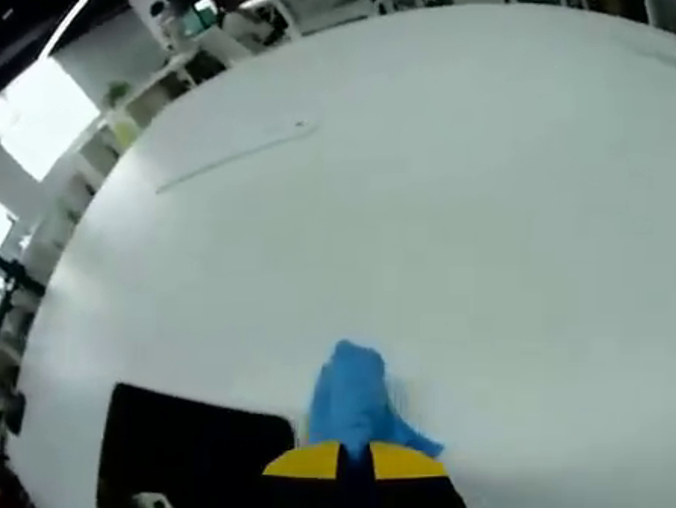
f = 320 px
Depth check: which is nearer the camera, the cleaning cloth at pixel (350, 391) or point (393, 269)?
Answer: When the cleaning cloth at pixel (350, 391) and point (393, 269) are compared by distance to the camera, the closer is the cleaning cloth at pixel (350, 391).
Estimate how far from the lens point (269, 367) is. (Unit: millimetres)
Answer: Point (269, 367) is at a depth of 209 millimetres.
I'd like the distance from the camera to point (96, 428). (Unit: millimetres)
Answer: Point (96, 428) has a depth from the camera of 236 millimetres.
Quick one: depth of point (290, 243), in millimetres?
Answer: Point (290, 243) has a depth from the camera of 273 millimetres.
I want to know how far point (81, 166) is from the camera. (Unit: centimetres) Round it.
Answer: The distance from the camera to point (81, 166) is 339 centimetres.
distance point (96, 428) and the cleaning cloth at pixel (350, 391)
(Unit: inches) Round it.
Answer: The distance of point (96, 428) from the cleaning cloth at pixel (350, 391) is about 13 inches.
